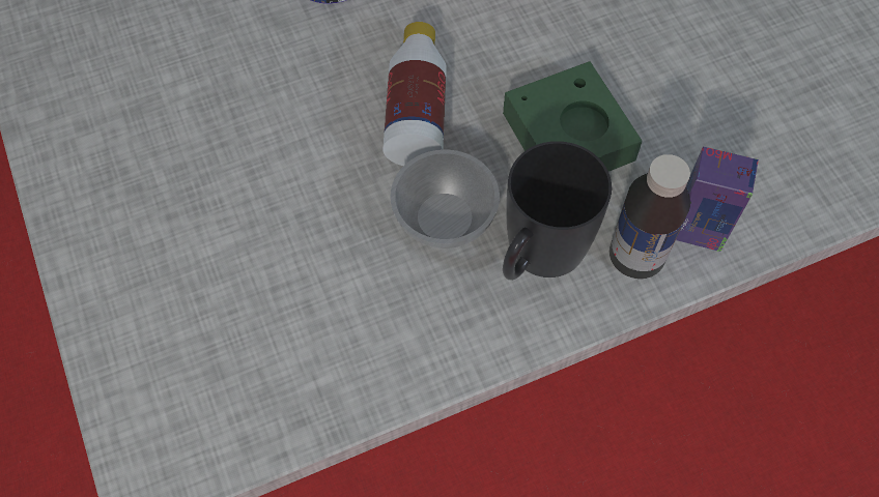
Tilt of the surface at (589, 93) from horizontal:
0 degrees
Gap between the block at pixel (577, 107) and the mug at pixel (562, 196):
1.2 cm
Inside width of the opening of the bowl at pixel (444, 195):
8.4 cm
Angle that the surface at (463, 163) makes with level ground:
76 degrees
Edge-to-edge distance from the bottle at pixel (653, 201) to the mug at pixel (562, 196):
1.3 cm
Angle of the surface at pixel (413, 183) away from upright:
27 degrees
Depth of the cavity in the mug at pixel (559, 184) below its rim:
9.6 cm
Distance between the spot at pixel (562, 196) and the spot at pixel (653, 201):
11.8 cm
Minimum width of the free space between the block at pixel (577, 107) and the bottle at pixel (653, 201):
5.9 cm
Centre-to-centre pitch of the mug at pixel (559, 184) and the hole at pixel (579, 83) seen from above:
15.3 cm
